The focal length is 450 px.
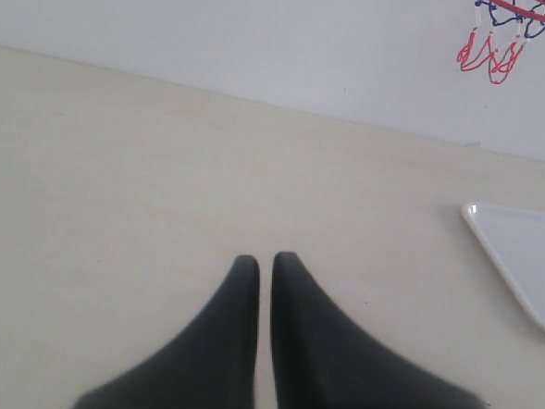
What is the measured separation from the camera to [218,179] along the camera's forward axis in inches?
19.44

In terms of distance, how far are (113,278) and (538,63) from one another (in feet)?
2.073

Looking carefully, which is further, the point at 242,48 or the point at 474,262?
the point at 242,48

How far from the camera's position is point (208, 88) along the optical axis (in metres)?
0.697

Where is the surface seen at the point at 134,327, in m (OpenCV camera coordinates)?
(-0.097, 0.086, 0.323)

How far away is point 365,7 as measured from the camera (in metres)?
0.603

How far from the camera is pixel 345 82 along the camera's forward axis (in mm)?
679

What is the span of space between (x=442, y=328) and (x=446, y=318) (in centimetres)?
1.3

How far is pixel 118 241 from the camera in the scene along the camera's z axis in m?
0.387

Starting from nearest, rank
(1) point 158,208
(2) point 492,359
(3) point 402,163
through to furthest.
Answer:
(2) point 492,359 < (1) point 158,208 < (3) point 402,163

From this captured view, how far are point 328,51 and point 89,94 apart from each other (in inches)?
13.21

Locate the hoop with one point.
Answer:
[517,0]

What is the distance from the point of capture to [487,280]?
1.484 feet

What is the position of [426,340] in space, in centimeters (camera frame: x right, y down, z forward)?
(12.2, 10.8, 37.1)

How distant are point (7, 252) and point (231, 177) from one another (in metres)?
0.229

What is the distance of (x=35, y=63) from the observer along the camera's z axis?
64.3 cm

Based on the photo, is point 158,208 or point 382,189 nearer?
point 158,208

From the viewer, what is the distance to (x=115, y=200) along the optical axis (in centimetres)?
42.9
